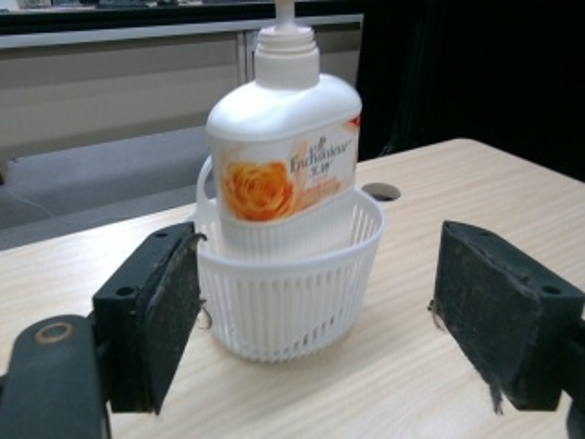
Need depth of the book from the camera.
This image doesn't seem to have a book in it.

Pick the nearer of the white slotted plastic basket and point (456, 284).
Point (456, 284) sits closer.

